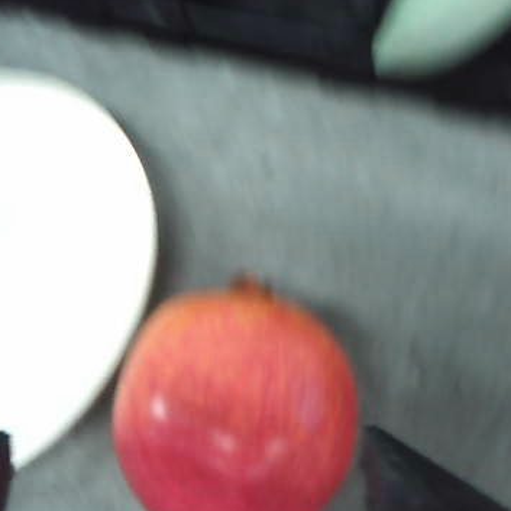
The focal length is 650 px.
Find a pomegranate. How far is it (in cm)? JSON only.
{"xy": [235, 400], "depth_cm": 18.0}
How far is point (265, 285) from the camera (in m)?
0.27
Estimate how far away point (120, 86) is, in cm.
33.2
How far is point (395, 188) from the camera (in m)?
0.27
